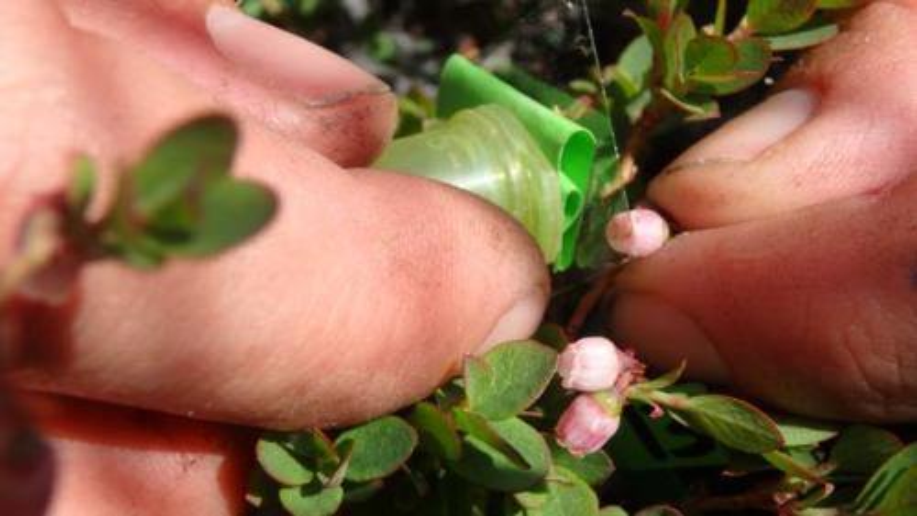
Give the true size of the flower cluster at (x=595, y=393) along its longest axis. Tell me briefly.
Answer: Maybe 1 centimetre.
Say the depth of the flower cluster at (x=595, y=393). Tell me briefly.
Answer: Looks like 17 centimetres.
